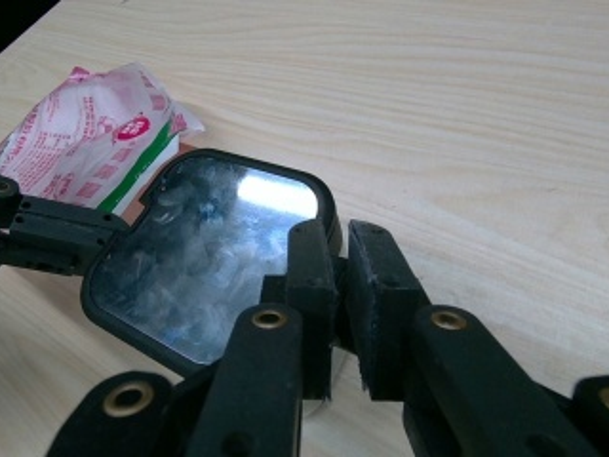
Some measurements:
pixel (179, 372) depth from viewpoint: 4.0 in
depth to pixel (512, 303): 7.3 in
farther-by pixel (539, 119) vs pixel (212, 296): 4.1 in
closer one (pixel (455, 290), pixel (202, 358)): pixel (202, 358)
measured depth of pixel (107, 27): 16.5 in
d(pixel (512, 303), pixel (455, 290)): 1.0 in
